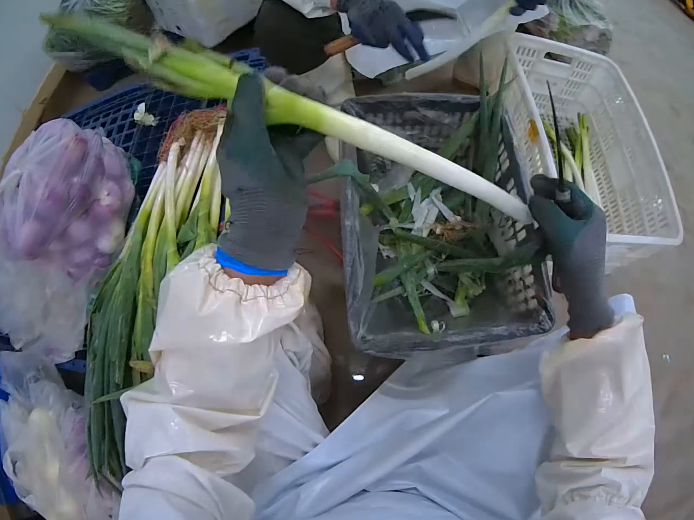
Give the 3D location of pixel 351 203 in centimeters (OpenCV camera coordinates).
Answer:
(0.7, -10.0, 58.3)

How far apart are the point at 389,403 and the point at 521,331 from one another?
24.3cm

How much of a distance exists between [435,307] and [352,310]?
0.26m

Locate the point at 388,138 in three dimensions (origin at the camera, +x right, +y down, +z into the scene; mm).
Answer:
(35, -104, 271)

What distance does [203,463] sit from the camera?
0.791 ft

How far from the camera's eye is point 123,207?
68.6 cm

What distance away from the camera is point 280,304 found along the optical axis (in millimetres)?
254

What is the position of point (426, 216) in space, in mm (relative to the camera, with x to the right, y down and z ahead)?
(181, -100, 747)

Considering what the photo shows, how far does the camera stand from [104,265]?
711 mm

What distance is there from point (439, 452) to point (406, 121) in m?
0.62

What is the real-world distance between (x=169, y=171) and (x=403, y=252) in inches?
22.91

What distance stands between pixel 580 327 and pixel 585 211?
118 mm

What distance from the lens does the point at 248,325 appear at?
0.758ft

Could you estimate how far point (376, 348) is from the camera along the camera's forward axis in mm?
498

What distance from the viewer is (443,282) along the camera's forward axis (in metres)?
0.75

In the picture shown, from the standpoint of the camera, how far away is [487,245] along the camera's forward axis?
690 millimetres

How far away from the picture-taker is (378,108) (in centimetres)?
63.3
